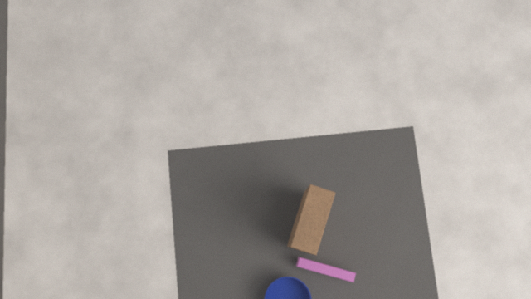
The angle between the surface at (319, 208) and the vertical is 90°.
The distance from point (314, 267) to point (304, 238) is 87 millimetres.
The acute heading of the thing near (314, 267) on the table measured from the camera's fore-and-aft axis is 74°.
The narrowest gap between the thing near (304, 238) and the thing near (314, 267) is 7 millimetres.
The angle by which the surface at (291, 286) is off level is 0°.
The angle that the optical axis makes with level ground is 80°.
